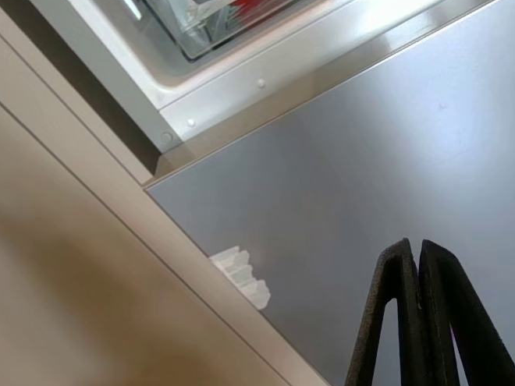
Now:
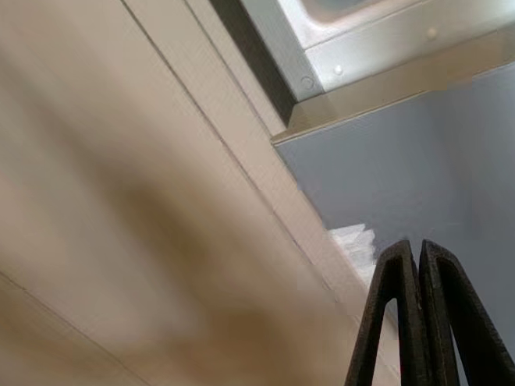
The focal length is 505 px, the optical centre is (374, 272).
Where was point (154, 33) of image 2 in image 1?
[23, 115]
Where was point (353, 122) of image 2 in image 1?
[208, 159]
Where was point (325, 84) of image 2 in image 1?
[182, 136]
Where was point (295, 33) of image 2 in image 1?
[148, 98]
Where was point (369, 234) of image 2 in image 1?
[245, 254]
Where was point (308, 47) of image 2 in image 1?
[162, 107]
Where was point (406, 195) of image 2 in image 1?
[267, 214]
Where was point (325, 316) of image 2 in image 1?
[231, 351]
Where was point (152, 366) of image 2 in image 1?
out of view
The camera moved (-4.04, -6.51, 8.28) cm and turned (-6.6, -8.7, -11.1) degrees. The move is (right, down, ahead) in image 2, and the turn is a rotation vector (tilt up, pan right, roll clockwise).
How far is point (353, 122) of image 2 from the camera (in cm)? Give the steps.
Same point in image 1: (208, 159)
Lens distortion: small
Corrected for the turn = (208, 159) rotated by (6.6, 8.7, 11.1) degrees = (315, 78)
Disparity in y = 78 − 122 = -44 px
Pixels from centre = 78 − 272 = -194 px
Depth = (focal length × move down − pixels from centre × move ahead) ÷ disparity = (505 × (-6.51) − (-194) × 8.28) ÷ (-44) = (-3287.55 − (-1606.32)) ÷ (-44) = -1681.23 ÷ (-44) = 38.2 cm
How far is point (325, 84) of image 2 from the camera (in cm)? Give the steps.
Same point in image 1: (182, 136)
Lens distortion: small
Corrected for the turn = (182, 136) rotated by (6.6, 8.7, 11.1) degrees = (294, 51)
Disparity in y = 51 − 84 = -33 px
Pixels from centre = 51 − 272 = -221 px
Depth = (focal length × move down − pixels from centre × move ahead) ÷ disparity = (505 × (-6.51) − (-221) × 8.28) ÷ (-33) = (-3287.55 − (-1829.88)) ÷ (-33) = -1457.67 ÷ (-33) = 44.2 cm
